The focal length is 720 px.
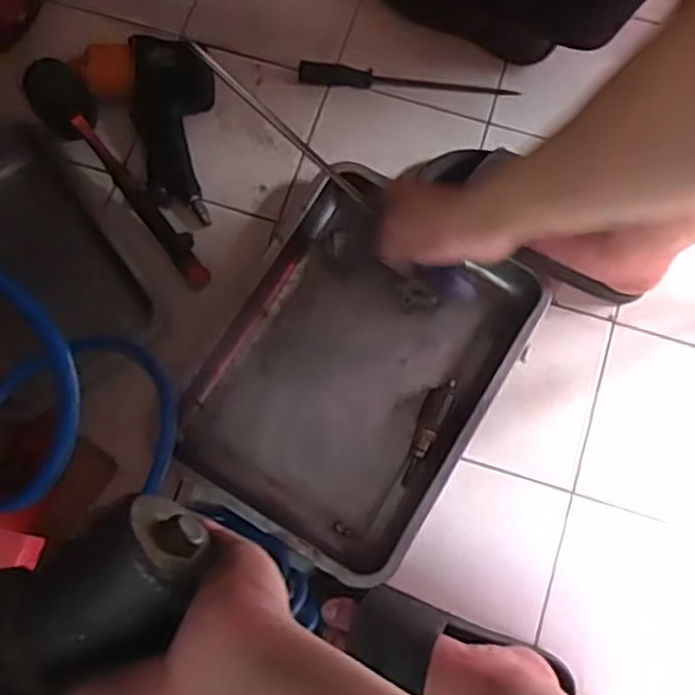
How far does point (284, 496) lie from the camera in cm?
76.5

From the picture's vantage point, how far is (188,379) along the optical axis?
31.05 inches

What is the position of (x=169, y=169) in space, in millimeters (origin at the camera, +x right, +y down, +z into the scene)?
(-211, -211, 851)

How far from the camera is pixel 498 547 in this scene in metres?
0.75

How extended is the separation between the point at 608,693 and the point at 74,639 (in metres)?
0.63

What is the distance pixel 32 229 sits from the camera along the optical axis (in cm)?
79.3

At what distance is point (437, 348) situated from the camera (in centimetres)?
81.5

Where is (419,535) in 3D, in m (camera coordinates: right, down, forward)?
(0.075, 0.194, 0.741)

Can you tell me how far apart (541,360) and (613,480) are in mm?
152

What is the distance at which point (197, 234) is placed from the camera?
2.758ft

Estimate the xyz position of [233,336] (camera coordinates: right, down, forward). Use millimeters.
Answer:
(-129, -13, 812)

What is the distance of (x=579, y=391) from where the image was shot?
2.662 ft

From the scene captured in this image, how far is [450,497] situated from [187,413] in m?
0.30

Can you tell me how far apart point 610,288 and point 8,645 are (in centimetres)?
71.3

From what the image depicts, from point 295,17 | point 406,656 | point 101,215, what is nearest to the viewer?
point 406,656

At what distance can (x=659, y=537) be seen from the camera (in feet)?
2.51

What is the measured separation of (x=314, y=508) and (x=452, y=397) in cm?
18.8

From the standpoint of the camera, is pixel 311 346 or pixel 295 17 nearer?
pixel 311 346

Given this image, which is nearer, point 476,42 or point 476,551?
point 476,551

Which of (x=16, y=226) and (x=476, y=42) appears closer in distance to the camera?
(x=16, y=226)

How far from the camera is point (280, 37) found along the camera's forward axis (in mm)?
926

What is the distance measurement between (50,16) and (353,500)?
0.70 m

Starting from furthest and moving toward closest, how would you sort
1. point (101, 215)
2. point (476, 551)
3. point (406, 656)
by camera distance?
point (101, 215), point (476, 551), point (406, 656)
